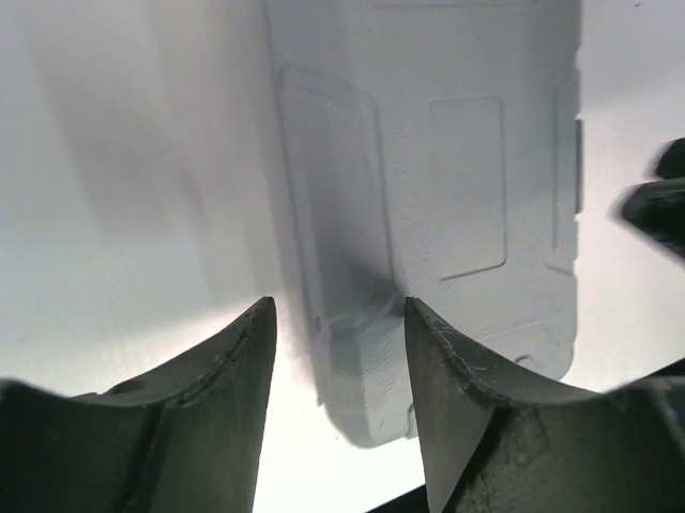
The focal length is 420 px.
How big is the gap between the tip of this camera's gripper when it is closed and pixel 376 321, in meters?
0.01

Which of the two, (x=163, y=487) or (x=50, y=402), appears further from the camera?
(x=163, y=487)

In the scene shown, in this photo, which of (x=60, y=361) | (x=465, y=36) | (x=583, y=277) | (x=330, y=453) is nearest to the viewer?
(x=465, y=36)

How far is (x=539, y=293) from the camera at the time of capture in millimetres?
172

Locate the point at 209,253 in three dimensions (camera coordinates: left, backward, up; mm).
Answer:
(56, -171, 1)

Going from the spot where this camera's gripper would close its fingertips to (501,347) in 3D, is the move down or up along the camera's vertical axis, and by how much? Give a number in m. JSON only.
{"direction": "down", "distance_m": 0.019}

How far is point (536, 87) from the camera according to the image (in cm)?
15.2

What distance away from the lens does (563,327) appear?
180mm

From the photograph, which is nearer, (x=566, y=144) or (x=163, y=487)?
(x=163, y=487)

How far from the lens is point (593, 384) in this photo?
26.6cm

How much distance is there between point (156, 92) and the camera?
6.08 inches

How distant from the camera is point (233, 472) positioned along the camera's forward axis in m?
0.09

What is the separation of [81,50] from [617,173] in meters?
0.27

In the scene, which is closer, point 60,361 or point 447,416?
point 447,416

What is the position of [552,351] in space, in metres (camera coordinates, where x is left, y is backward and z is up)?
(-0.091, -0.182, -0.041)

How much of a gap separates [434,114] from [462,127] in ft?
0.04

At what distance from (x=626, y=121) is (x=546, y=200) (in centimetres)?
12.0

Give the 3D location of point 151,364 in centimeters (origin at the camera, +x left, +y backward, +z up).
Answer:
(8.1, -17.2, -4.5)

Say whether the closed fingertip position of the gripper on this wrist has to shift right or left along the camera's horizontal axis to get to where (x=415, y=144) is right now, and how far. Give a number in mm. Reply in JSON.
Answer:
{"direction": "right", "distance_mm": 26}

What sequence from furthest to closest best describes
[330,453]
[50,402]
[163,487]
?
[330,453], [163,487], [50,402]

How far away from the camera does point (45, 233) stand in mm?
151

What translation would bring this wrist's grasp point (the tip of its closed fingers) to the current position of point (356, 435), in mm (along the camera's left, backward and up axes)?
(-7, -15, -52)

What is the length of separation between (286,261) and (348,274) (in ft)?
0.15

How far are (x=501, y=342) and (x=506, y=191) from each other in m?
0.06

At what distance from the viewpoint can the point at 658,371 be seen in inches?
11.32

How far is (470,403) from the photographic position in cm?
7.0

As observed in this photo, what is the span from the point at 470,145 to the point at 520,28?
0.04 metres
